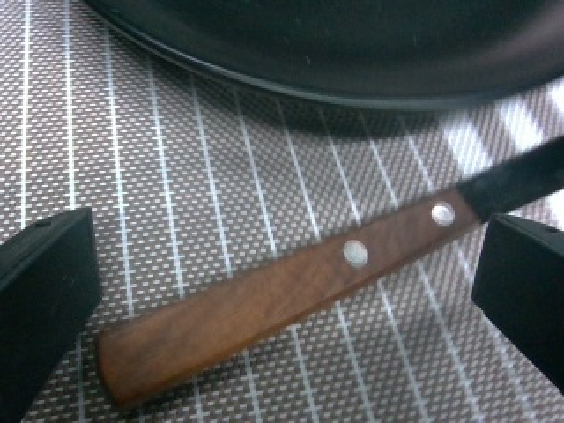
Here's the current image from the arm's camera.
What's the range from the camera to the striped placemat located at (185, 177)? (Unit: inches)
Approx. 4.3 inches
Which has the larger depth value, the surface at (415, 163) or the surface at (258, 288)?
The surface at (415, 163)
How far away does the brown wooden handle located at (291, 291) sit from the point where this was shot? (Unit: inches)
Approx. 3.4 inches
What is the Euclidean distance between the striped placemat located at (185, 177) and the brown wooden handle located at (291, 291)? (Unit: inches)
Approx. 1.8 inches
